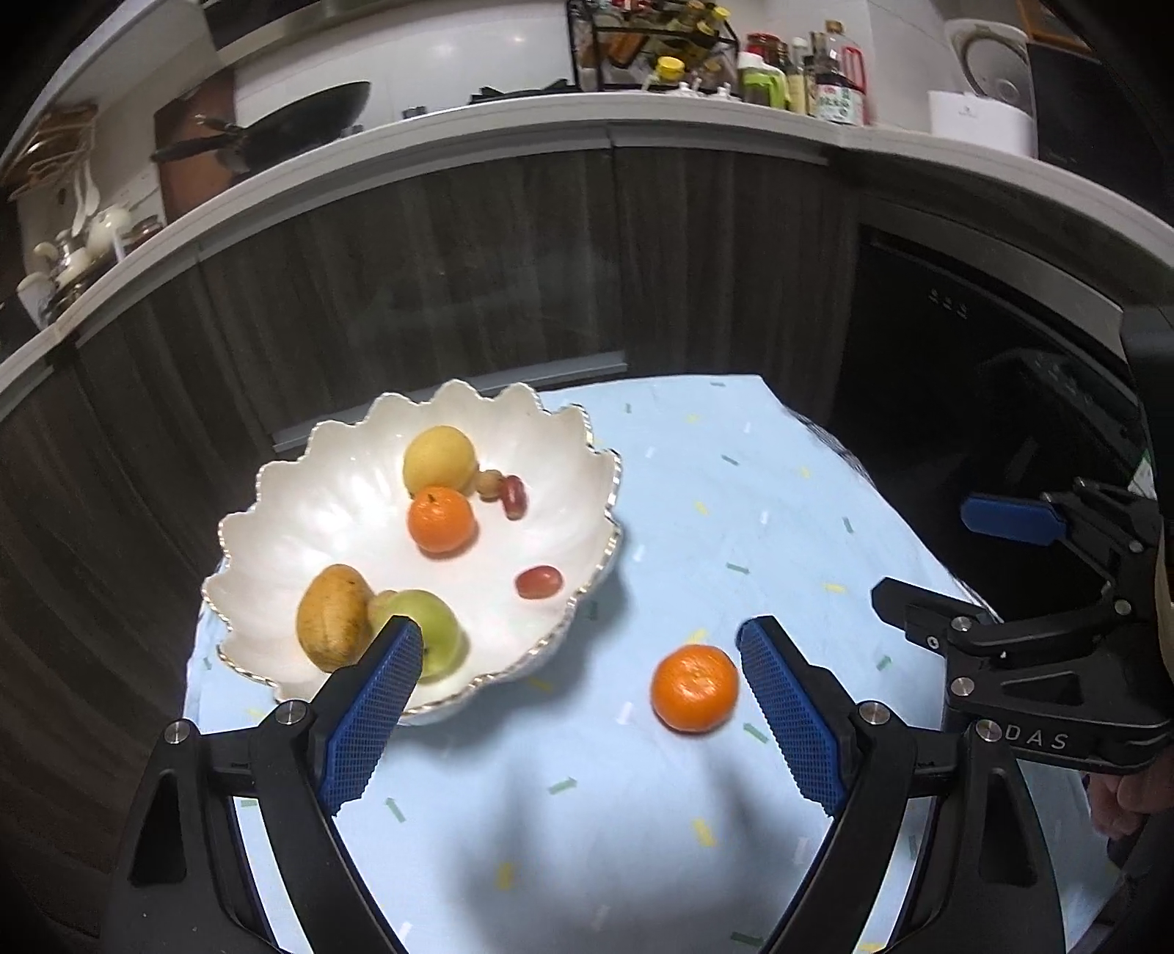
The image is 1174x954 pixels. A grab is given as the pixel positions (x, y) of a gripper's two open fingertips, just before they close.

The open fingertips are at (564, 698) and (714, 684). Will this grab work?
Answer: No

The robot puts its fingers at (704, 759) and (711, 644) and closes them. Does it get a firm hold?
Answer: Yes

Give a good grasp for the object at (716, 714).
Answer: [[632, 682], [754, 709]]

